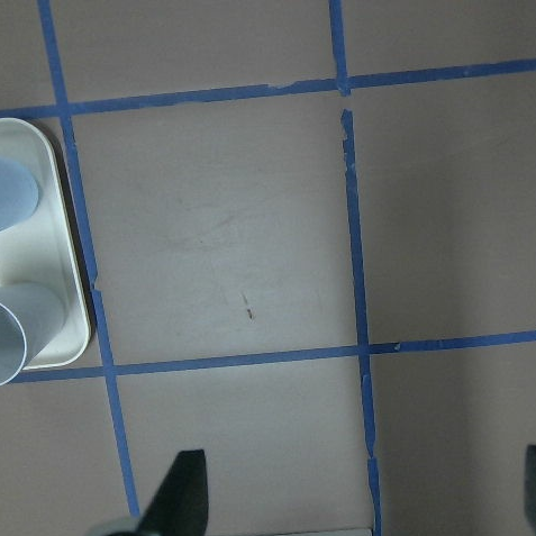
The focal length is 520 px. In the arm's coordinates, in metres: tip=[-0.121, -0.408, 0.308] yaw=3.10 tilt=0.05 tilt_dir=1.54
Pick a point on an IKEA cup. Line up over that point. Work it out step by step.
IKEA cup: pixel (20, 317)
Where the gripper would land: (338, 277)
Error right in the image ≈ -0.247 m
Error up in the image ≈ -0.012 m
Image right, in the arm's axes = (cos(yaw), sin(yaw)) = (cos(3.10), sin(3.10)) = (-0.999, 0.042)
Image up, in the arm's axes = (-sin(yaw), cos(yaw)) = (-0.042, -0.999)
Move = error right × image right + error up × image up = -0.247 × (-0.999, 0.042) + (-0.012) × (-0.042, -0.999) = (0.247, 0.002) m
Target = tip + move = (-0.121, -0.408) + (0.247, 0.002) = (0.126, -0.406) m
Distance to move = √(0.247² + 0.002²) = 0.247 m
Lined up already (within 0.02 m)? 0.247 ≥ 0.02, so no
